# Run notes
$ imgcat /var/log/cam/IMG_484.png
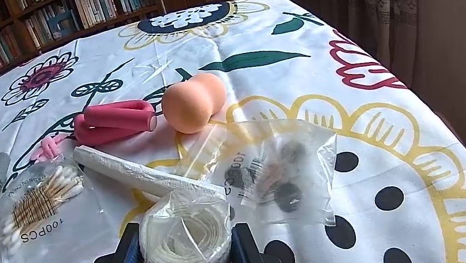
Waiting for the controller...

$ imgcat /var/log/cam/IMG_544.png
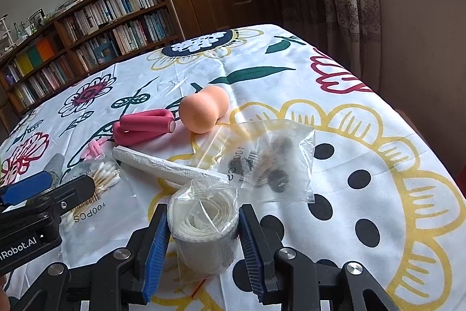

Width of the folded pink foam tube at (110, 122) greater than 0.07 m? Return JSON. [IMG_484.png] {"value": false}
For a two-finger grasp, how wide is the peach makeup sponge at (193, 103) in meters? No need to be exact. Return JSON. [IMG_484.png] {"value_m": 0.04}
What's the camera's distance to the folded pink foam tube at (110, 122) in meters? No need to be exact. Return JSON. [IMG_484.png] {"value_m": 0.23}
